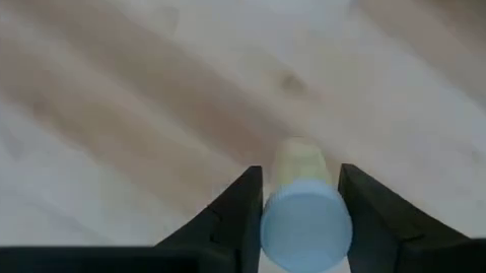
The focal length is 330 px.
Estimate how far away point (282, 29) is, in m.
0.179
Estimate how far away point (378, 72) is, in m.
0.184
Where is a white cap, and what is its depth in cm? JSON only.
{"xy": [303, 224], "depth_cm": 8.5}
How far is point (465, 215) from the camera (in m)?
0.203
